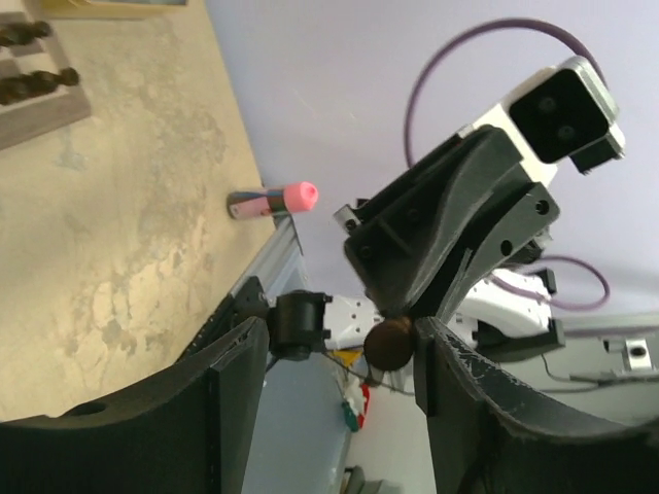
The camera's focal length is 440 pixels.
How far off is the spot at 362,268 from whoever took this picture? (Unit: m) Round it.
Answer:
0.21m
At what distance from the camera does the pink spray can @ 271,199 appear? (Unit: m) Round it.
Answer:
0.65m
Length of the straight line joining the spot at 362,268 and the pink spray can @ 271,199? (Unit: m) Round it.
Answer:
0.47m
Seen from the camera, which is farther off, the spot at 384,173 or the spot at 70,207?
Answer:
the spot at 384,173
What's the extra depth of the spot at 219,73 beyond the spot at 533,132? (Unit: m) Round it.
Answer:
0.45m
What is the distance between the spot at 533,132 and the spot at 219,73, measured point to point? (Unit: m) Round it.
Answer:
0.57m
